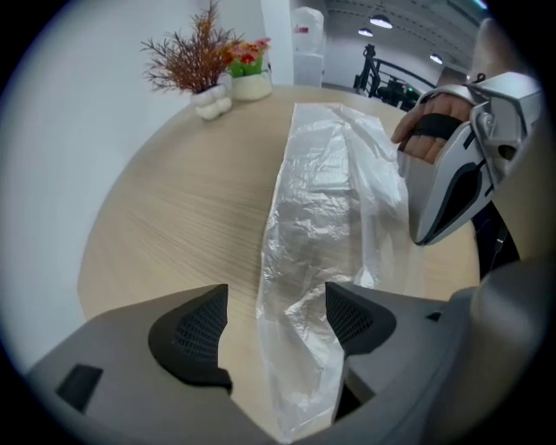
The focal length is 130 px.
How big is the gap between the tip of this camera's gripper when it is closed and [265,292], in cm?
2.8

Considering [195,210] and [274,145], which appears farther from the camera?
[274,145]

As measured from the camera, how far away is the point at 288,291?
0.118 meters

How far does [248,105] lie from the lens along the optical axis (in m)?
0.306

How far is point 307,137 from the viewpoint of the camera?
0.204 metres

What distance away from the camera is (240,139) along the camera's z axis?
228mm

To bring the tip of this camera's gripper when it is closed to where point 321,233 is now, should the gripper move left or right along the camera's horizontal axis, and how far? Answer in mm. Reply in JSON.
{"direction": "right", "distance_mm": 39}

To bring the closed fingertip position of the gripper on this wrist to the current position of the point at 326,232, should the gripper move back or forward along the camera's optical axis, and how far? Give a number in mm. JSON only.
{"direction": "forward", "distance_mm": 28}

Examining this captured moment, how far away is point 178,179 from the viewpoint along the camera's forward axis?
0.204 metres

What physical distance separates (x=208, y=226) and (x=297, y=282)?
0.126m

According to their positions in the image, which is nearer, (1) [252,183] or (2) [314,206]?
(2) [314,206]

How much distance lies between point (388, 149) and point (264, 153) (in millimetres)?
229

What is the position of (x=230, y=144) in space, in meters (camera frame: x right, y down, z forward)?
(-0.089, -0.146, 0.224)

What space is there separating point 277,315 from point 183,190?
0.225 metres

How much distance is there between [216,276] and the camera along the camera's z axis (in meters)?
0.130

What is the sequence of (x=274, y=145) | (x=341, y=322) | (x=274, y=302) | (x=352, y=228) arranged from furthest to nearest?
(x=274, y=145) > (x=352, y=228) > (x=274, y=302) > (x=341, y=322)

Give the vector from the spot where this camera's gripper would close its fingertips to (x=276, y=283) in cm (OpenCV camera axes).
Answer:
(-0.9, 0.9, 1.2)

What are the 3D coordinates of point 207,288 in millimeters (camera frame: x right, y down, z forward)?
(-45, 44, 73)

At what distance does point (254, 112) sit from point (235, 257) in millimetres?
347

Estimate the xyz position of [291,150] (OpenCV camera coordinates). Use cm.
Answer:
(2.3, -11.3, 19.7)

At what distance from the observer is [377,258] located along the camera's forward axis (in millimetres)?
119

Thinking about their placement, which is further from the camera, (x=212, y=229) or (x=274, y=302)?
(x=212, y=229)

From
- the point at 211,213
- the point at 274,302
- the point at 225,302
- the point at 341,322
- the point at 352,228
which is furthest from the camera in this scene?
the point at 211,213

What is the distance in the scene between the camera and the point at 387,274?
0.362ft

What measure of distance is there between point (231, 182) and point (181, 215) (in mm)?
90

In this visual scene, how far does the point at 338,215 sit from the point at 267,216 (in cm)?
8.3

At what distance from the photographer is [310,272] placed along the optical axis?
0.123 meters
